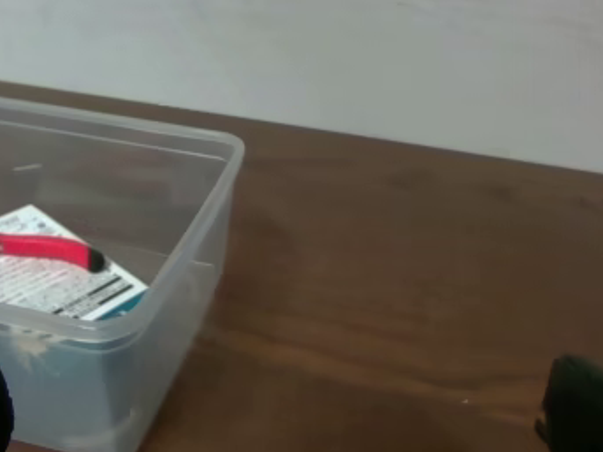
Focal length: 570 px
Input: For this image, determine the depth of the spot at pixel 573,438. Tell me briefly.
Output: Estimated at 9.1 cm.
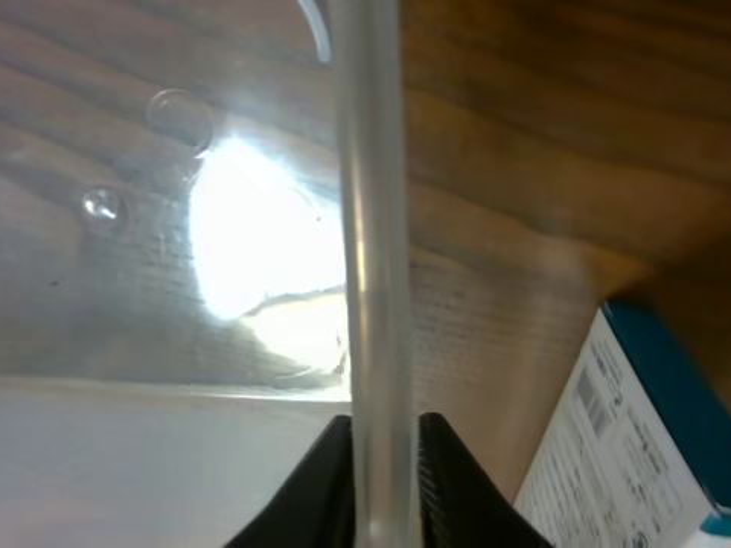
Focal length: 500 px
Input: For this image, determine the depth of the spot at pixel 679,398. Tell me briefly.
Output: Estimated at 12.7 cm.
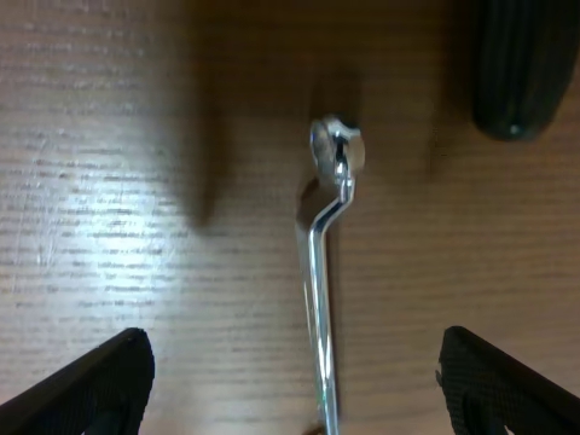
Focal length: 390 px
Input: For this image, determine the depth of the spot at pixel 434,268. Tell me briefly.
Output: Estimated at 13.8 cm.
